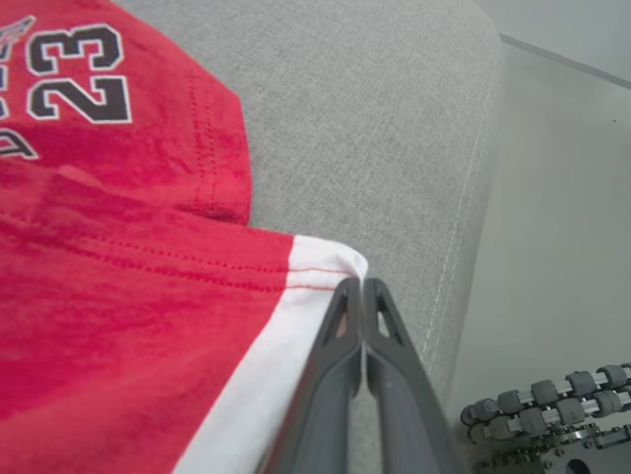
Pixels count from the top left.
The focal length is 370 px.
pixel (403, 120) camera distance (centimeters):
21
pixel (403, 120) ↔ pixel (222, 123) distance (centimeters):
11
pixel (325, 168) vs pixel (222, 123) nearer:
pixel (222, 123)
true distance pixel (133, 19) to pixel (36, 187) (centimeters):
7
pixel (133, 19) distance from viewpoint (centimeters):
14
